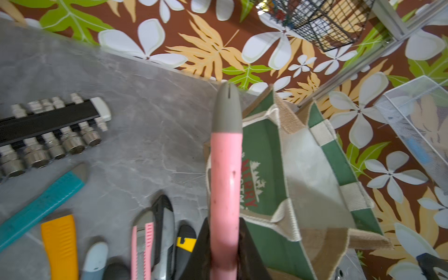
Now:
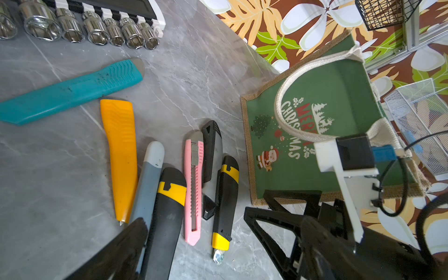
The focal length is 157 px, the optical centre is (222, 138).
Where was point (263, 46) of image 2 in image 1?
[233, 78]
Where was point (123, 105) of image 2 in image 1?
[61, 221]
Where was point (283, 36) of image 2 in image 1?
[248, 64]
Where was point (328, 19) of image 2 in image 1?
[290, 38]
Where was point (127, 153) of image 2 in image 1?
[65, 267]
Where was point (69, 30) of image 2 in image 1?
[11, 173]
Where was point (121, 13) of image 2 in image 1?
[62, 129]
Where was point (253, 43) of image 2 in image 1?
[222, 78]
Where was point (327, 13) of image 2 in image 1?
[286, 34]
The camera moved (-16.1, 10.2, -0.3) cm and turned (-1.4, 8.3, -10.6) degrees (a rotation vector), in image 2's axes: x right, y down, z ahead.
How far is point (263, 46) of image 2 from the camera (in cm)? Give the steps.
Match in image 1: (233, 78)
Lens distortion: small, but non-square pixels can throw off triangulation
Depth: about 60.0 cm
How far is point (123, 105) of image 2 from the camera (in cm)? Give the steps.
Match in image 1: (61, 221)
Lens distortion: small, but non-square pixels can throw off triangulation
Depth: about 20.0 cm
